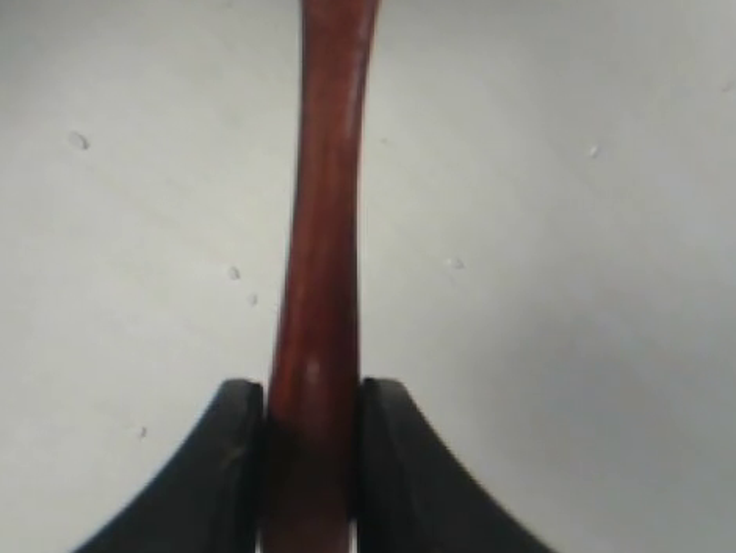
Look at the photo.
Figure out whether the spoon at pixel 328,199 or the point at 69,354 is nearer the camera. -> spoon at pixel 328,199
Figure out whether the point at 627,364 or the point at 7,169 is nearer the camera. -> point at 7,169
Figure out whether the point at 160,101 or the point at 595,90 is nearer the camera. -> point at 160,101
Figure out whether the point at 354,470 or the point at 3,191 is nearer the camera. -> point at 354,470
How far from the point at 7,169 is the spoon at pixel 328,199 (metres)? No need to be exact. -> 0.12
